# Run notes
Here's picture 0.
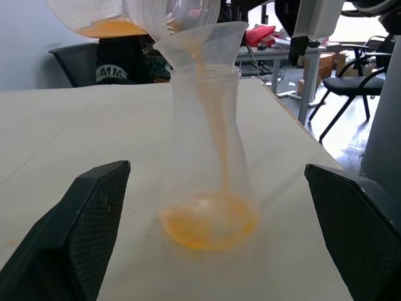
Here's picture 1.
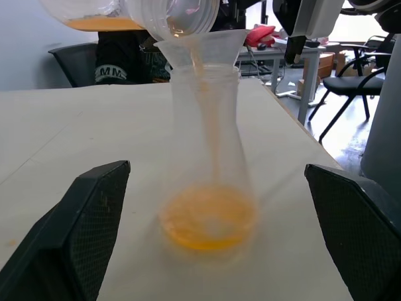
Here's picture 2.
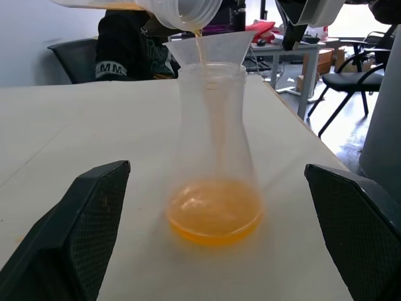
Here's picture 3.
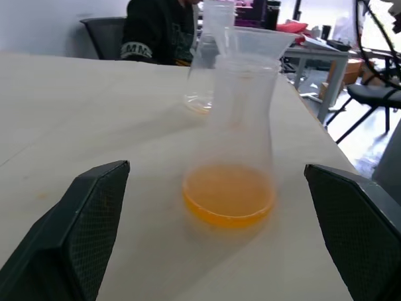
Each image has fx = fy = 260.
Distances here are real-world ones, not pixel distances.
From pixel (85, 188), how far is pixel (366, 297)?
0.078 meters
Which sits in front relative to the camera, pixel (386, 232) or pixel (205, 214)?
pixel (386, 232)
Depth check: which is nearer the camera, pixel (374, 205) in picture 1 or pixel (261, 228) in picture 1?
pixel (374, 205) in picture 1
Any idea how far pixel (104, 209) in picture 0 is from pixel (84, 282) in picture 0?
0.019 meters
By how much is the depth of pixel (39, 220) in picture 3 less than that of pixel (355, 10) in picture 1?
0.186 meters
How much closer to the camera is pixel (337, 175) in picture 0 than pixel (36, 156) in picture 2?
0.287 meters
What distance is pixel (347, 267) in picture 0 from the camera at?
0.074 meters
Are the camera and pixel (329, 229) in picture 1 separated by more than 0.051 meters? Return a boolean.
true
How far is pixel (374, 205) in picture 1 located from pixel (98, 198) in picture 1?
0.072 meters
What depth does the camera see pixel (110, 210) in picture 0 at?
0.078 meters
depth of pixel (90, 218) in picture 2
0.065 meters
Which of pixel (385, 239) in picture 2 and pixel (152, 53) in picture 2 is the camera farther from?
pixel (152, 53) in picture 2
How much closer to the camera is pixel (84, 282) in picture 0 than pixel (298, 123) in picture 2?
0.377 meters
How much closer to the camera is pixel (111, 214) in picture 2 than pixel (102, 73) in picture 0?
0.876 meters
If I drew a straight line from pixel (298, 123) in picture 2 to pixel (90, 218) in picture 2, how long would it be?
0.426 meters
